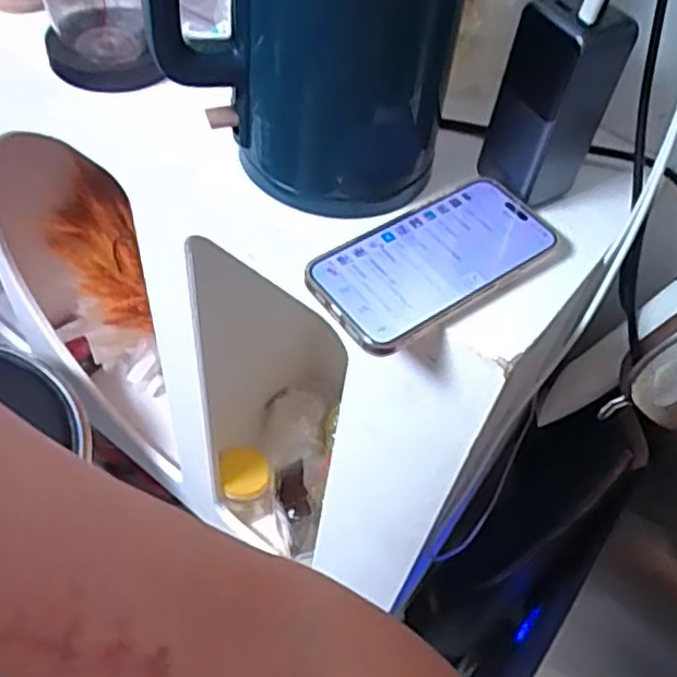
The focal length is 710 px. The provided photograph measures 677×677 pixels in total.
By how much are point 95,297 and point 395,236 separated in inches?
25.24

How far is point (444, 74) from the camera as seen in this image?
1.500ft

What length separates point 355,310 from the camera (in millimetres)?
419

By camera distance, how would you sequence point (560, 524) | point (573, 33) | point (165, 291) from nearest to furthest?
1. point (573, 33)
2. point (560, 524)
3. point (165, 291)

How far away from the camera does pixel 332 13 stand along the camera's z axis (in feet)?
1.44

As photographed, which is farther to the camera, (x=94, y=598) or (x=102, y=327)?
(x=102, y=327)

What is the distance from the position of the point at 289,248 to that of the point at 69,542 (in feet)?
2.34

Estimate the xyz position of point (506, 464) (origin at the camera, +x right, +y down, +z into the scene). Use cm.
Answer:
(18.1, 13.6, 76.2)

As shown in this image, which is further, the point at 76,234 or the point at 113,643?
the point at 76,234

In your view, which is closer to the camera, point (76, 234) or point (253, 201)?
point (253, 201)

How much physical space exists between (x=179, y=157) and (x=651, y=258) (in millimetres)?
483

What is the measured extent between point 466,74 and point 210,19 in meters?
0.21

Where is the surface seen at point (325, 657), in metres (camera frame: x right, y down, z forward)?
(-0.005, 0.127, 0.281)

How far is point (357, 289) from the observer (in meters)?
0.43

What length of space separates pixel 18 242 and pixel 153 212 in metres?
0.27

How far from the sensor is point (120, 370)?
1.02 m

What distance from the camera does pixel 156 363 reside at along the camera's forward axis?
39.46 inches

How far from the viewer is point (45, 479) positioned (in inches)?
8.56

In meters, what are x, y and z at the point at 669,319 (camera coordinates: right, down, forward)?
(0.239, -0.014, 0.511)

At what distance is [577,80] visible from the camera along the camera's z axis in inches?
16.50

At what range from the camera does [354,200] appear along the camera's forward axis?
1.587ft

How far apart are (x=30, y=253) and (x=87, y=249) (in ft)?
0.26

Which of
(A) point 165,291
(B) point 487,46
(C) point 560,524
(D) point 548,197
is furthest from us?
(A) point 165,291
